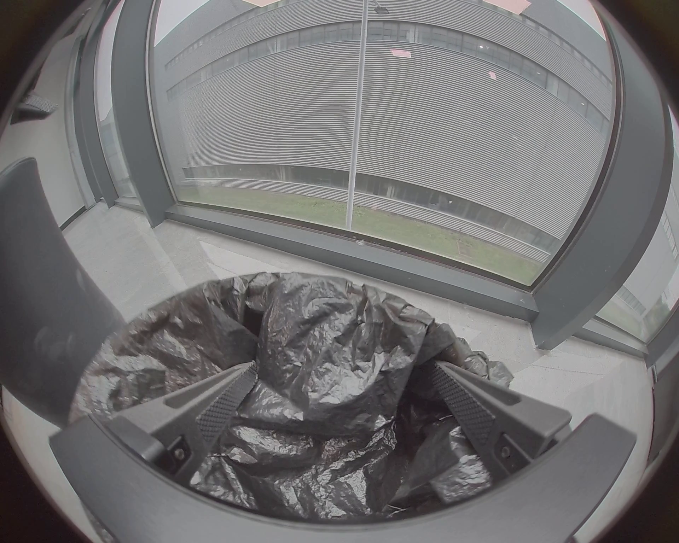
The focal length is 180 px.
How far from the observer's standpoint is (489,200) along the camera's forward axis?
303mm

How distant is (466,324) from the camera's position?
13.57 inches

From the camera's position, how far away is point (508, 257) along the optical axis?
0.351 meters

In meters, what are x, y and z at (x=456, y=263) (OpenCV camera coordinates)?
(0.291, -0.021, 0.408)

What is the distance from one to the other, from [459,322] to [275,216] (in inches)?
22.36

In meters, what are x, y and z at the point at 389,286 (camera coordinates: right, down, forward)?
(0.119, 0.033, 0.420)

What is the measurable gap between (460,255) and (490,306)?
5.65 inches

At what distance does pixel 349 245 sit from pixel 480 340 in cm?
37.2

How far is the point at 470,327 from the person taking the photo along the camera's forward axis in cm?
33.9

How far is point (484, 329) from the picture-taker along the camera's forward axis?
0.334m

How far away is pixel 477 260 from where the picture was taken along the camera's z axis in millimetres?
392

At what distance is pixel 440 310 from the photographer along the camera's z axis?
372 mm

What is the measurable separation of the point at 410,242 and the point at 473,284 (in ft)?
0.599

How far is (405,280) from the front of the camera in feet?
1.330

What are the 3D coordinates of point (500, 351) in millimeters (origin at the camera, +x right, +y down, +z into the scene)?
(346, 171, 293)

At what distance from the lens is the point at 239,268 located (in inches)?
17.59
